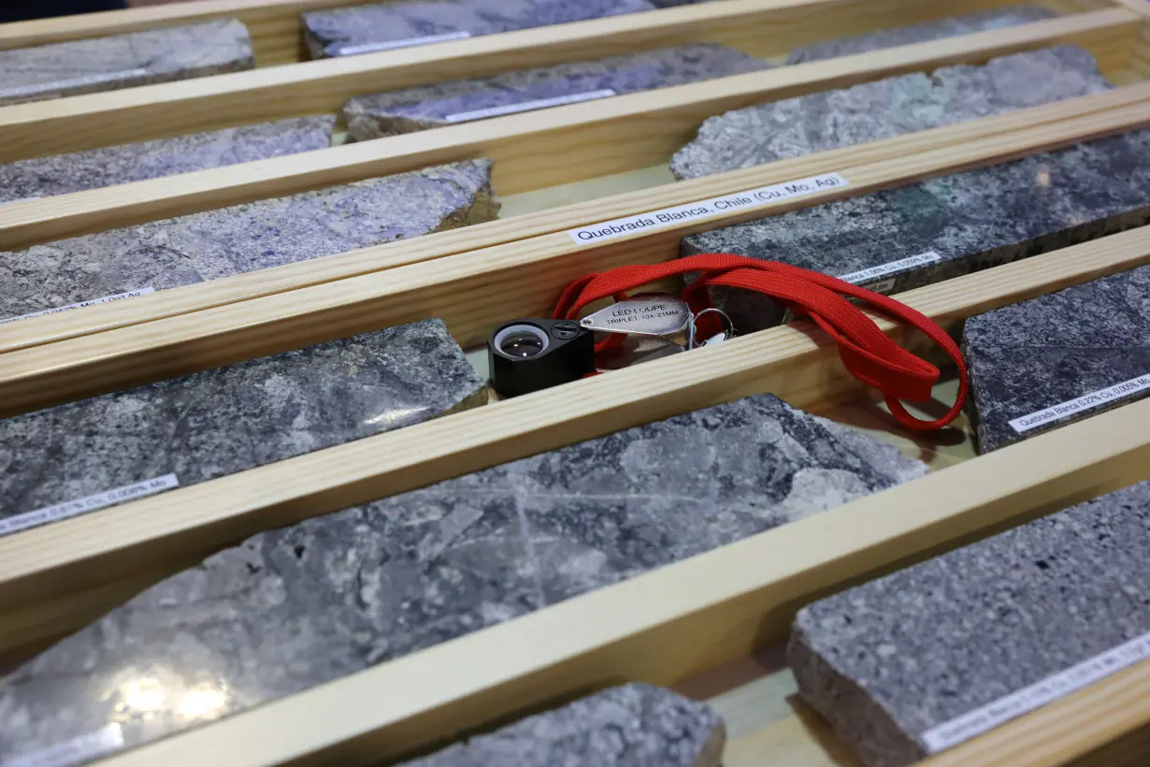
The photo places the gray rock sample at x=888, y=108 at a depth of five hundred thirty-four millimetres.
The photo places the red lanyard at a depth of four hundred thirty millimetres.
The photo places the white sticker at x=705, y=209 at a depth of four hundred seventy-one millimetres.
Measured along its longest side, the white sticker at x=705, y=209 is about ninety-five millimetres.
